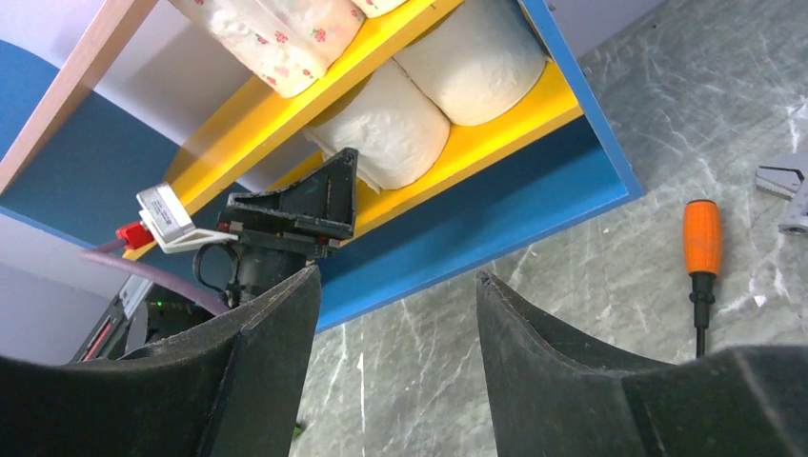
Question: Which way would a fan aimed from the plain white roll at (473,64) at the screwdriver at (702,214) push the air, right or left as seen by the camera?
Answer: right

Question: In this photo, which way should my eyes move to go from the screwdriver at (702,214) to the plain white roll at (473,64), right or left?
Answer: left

